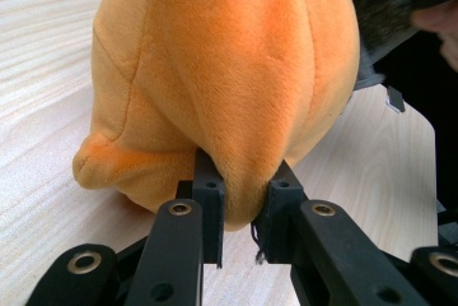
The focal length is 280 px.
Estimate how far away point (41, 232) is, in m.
0.124
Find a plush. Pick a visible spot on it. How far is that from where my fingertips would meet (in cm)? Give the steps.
Where the fingertips would meet: pixel (234, 171), depth ≈ 11.4 cm
Plush: pixel (225, 74), depth ≈ 7.2 cm
Ahead = object depth − fingertip depth = 7.2 − 11.4 = -4.2 cm
Right of the fingertips ≈ -0.6 cm
Down from the fingertips ≈ -2.8 cm
Straight-line distance = √(ahead² + right² + down²) = √((-4.2)² + (-0.6)² + (-2.8)²) = 5.1 cm
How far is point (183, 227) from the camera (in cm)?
6.5
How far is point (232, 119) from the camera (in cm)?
7.6
